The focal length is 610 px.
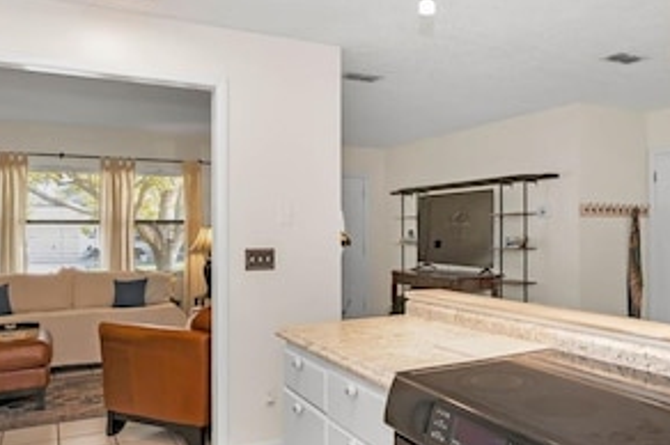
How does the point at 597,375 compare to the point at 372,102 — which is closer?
the point at 597,375

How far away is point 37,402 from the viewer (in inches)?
188

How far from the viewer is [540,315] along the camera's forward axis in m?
2.04

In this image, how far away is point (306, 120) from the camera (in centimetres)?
360

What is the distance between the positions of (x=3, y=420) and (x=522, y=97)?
174 inches

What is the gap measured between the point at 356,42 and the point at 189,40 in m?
0.91

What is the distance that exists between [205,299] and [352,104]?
8.87 ft

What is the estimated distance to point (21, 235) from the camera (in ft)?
22.8

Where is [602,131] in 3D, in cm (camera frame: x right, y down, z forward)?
(234, -79, 503)

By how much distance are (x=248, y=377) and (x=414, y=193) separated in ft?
14.0

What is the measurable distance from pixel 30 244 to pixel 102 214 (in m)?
0.75

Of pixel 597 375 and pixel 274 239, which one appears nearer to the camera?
pixel 597 375

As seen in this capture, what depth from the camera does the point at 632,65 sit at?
3849mm

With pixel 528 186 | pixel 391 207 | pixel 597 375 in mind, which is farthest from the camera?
pixel 391 207

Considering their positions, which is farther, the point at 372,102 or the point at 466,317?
the point at 372,102

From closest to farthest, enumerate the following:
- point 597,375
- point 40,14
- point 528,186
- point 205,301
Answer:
point 597,375 < point 40,14 < point 528,186 < point 205,301

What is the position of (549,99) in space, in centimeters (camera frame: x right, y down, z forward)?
(181, -101, 490)

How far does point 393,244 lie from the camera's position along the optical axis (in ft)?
25.6

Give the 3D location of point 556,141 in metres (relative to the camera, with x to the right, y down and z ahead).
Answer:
(1.98, -0.71, 5.16)

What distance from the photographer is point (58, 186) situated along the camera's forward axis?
23.8ft

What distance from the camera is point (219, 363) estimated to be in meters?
3.41

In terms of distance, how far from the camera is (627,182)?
514cm

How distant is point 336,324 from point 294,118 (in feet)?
4.99
